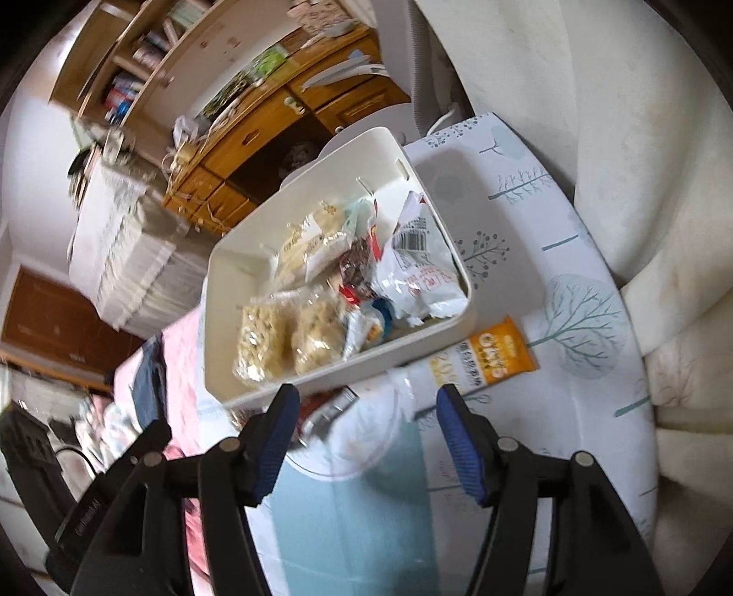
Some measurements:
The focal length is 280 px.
In this image, is point (213,218) over 70 cm away from the camera?
Yes.
Tell me the distance from the viewpoint to point (233,456). Measure in cm.
Approx. 7.0 cm.
40 cm: is point (407,268) farther than that from the camera?
No.
Okay, point (568,230) versus point (160,159): which one's closer to the camera?
Point (568,230).
